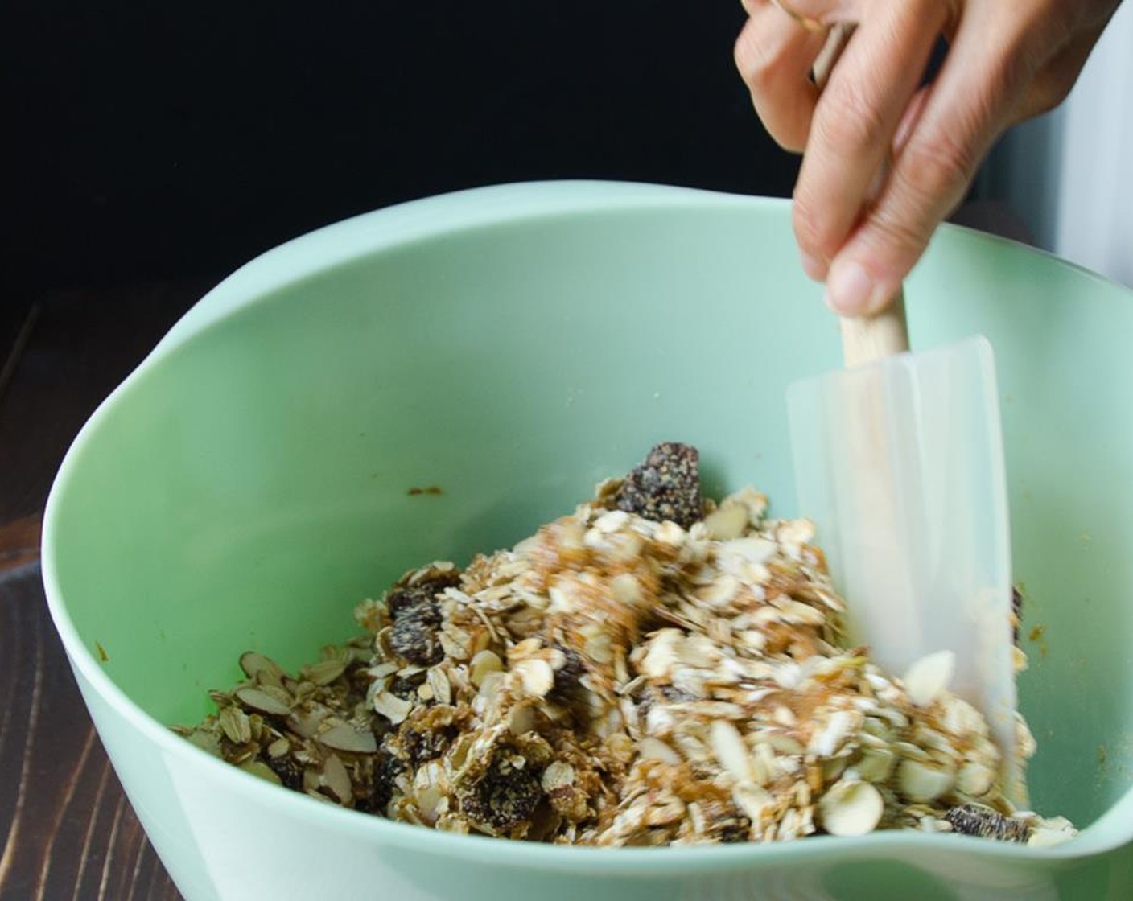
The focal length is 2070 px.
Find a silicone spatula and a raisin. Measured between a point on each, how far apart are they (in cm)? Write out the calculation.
Silicone spatula: pixel (912, 507), depth ≈ 54.2 cm
Raisin: pixel (987, 823), depth ≈ 49.3 cm
Difference across the image ≈ 7.4 cm
Depth difference = 54.2 − 49.3 = 4.9 cm
Total distance = √(difference across the image² + depth difference²) = √(7.4² + 4.9²) = 8.9 cm
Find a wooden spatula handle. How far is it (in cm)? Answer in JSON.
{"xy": [891, 318], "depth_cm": 53.4}
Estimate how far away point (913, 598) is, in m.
0.549
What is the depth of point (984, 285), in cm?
57.4
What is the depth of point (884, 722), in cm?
51.6
